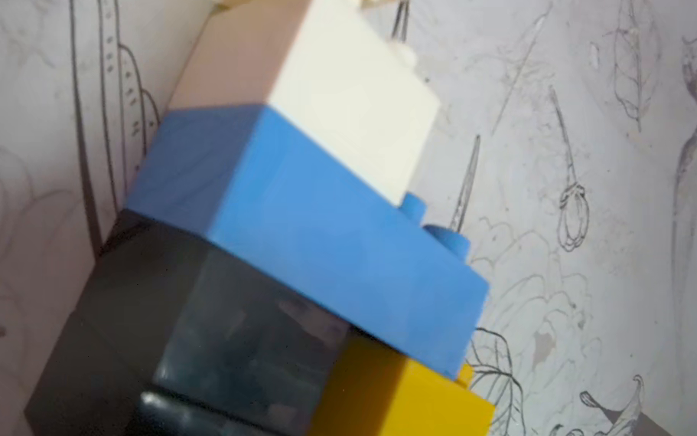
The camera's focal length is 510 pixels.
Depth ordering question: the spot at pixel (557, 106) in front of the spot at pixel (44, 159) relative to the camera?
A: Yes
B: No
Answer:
B
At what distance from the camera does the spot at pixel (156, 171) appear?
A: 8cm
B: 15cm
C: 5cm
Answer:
A
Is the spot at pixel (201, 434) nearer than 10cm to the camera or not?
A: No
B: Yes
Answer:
B
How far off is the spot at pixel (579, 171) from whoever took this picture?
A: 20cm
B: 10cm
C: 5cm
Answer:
A
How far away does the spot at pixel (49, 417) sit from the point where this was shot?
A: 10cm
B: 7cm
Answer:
B
